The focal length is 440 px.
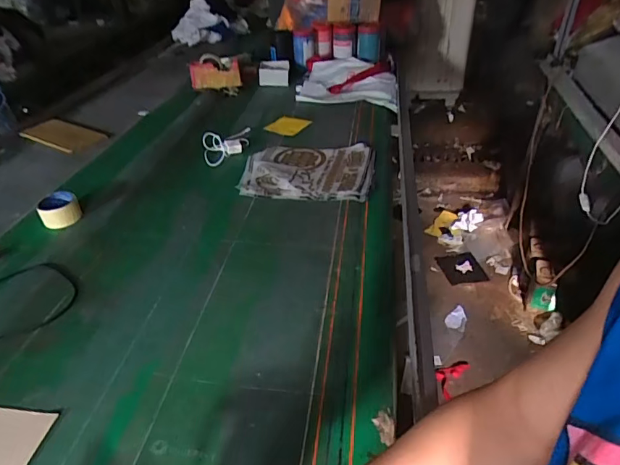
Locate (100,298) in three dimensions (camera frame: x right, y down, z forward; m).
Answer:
(-0.400, 0.125, 0.841)

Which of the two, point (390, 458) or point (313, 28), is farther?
point (313, 28)

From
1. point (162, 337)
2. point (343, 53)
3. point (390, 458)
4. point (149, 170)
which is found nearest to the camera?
point (390, 458)

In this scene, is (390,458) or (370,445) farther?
(370,445)

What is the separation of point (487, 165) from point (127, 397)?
2.390 metres

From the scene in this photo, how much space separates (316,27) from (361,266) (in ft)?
4.354

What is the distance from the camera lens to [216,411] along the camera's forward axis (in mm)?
627

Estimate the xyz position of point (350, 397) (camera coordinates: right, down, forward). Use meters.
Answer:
(0.060, 0.242, 0.647)

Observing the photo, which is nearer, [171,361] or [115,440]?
[115,440]

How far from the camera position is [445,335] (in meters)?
1.807

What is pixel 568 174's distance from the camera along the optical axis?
2.000 meters

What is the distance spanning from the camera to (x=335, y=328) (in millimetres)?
741

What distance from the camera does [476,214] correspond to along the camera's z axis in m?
2.381

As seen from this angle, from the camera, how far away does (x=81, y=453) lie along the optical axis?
583mm

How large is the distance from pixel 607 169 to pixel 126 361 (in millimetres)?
1362

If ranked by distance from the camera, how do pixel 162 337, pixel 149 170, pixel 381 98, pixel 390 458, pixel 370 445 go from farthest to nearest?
pixel 381 98 > pixel 149 170 > pixel 162 337 > pixel 370 445 > pixel 390 458

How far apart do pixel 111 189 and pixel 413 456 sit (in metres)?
1.047

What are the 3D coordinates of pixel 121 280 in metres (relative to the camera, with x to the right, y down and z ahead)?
(-0.375, 0.096, 0.876)

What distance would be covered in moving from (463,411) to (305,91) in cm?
138.4

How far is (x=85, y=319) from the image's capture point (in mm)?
789

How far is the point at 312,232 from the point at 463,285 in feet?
4.202

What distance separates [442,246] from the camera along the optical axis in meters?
2.228

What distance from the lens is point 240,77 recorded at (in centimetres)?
164.2
